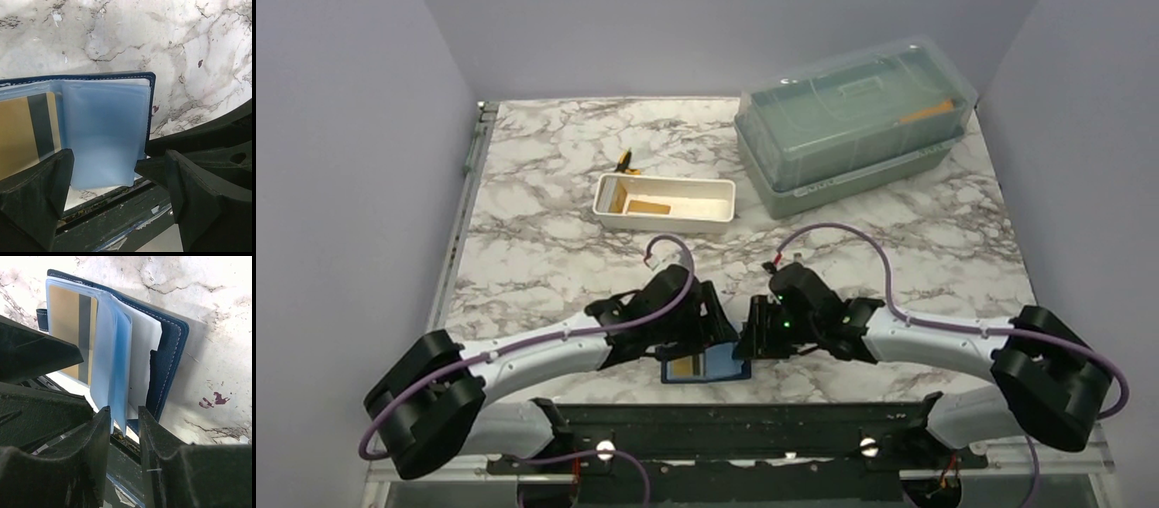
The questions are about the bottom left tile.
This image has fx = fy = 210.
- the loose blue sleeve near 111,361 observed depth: 15 cm
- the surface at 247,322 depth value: 11 cm
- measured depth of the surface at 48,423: 11 cm
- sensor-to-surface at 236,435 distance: 14 cm
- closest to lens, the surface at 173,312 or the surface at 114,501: the surface at 173,312
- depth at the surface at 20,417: 10 cm
